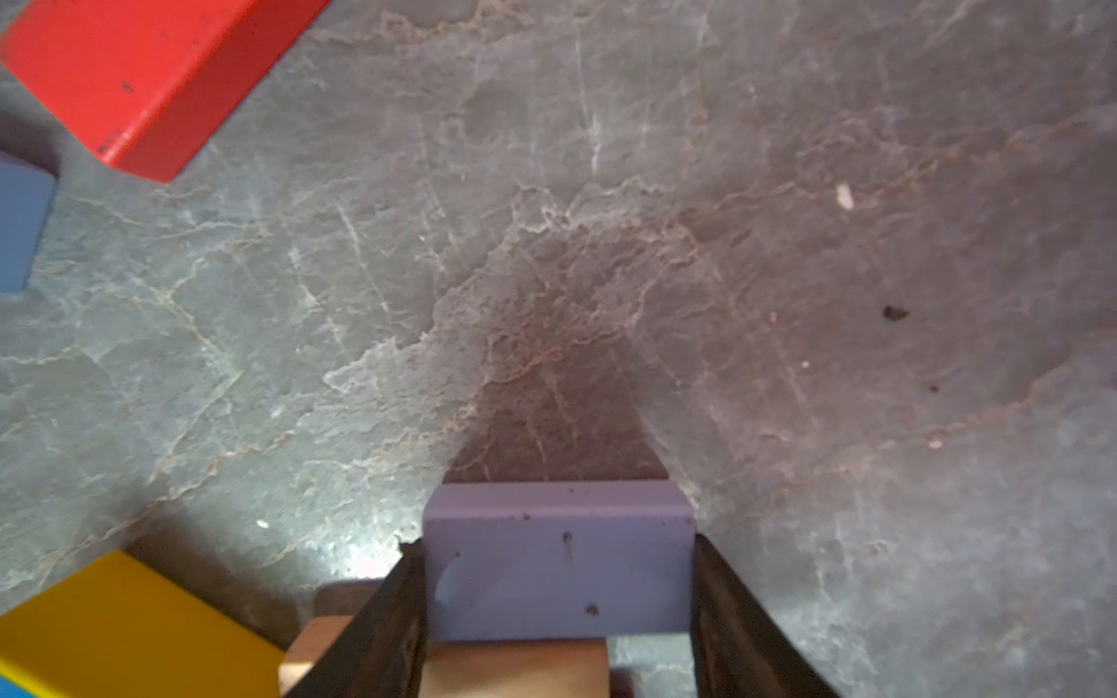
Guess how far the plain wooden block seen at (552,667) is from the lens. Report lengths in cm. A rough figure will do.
9 cm

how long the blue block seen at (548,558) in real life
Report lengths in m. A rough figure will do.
0.06 m

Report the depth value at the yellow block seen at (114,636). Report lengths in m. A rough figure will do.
0.08 m

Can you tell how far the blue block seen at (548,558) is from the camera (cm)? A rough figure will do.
9 cm

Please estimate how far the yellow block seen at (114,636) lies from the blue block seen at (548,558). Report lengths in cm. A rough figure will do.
9 cm

